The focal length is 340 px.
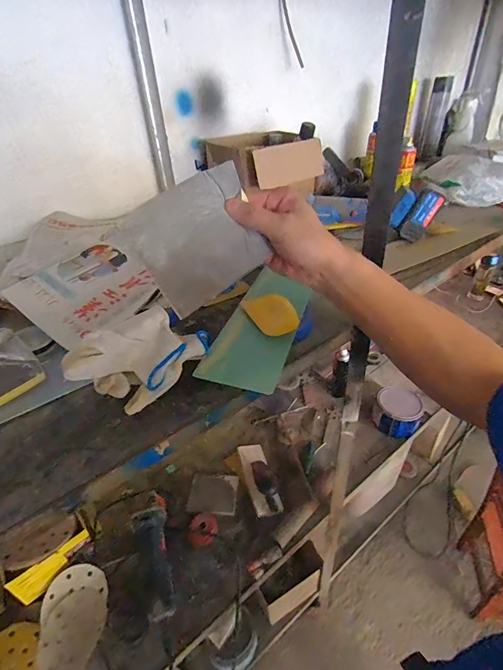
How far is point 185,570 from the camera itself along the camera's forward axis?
745 millimetres

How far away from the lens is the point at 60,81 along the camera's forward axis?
2.200 ft

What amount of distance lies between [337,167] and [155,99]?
1.724ft

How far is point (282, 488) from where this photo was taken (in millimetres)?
881

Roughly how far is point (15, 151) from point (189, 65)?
0.413m

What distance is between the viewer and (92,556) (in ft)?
2.512

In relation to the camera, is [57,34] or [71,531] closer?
[57,34]

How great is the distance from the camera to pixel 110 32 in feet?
2.142

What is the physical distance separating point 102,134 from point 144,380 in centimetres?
62.2

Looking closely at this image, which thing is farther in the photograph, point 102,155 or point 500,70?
point 500,70

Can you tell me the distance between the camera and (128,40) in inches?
26.28

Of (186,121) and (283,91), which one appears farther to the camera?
(283,91)

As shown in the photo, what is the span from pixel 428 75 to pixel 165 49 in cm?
102.0

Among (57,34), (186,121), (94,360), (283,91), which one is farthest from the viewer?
(283,91)

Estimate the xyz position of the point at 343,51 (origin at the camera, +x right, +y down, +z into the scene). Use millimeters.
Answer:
(253, -783, 943)

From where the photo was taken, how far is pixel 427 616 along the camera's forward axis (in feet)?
3.886

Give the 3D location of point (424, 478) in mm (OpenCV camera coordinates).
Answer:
(701, 584, 1383)

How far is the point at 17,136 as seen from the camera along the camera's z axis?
0.673m

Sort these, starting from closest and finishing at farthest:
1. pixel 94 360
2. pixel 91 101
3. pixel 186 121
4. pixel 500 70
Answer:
pixel 94 360 → pixel 91 101 → pixel 186 121 → pixel 500 70

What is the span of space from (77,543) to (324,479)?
1.982 ft

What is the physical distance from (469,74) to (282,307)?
1.440m

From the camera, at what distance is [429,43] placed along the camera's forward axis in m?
1.147

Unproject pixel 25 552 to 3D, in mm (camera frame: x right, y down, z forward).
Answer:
(-449, 432, 679)
